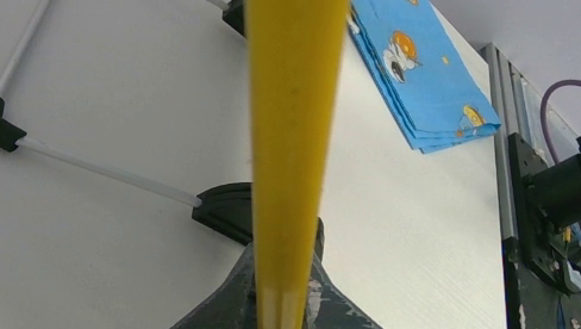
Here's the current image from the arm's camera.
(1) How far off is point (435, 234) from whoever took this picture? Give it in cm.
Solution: 39.9
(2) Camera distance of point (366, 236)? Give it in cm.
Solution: 34.1
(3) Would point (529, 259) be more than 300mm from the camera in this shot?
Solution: Yes.
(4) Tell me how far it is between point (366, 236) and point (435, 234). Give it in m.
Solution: 0.085
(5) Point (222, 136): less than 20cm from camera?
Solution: No.
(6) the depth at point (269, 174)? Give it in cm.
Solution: 6.5
